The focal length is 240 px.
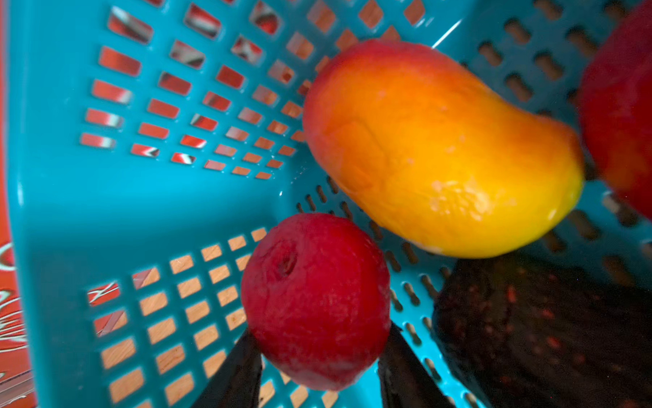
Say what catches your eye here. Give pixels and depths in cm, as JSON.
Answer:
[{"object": "basket", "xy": [133, 208], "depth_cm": 10.3}, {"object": "mango", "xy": [433, 148], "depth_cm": 6.0}, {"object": "strawberry", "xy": [315, 302], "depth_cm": 7.7}, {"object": "dark avocado", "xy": [545, 321], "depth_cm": 5.9}]

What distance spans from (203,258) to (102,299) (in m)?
0.039

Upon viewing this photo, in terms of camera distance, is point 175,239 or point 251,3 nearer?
point 251,3

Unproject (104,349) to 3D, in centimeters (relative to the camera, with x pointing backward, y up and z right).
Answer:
(-8.8, -4.9, -8.0)

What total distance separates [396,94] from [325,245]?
0.162 feet

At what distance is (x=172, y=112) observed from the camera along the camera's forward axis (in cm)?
8.5

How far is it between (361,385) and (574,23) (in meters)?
0.164

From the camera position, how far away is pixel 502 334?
63 millimetres

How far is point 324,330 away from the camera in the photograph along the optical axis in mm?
75

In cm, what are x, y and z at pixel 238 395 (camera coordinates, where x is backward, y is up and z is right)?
(-6.7, -4.8, -2.4)

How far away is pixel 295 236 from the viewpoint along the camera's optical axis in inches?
3.56

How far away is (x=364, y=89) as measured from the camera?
0.066 meters

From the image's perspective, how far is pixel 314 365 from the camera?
7.6 cm

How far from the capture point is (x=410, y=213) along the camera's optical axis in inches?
2.65

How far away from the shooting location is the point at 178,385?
96 millimetres

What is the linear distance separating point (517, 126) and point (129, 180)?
0.132 m

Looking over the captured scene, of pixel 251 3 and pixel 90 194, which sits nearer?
pixel 251 3

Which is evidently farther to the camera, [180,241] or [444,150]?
[180,241]
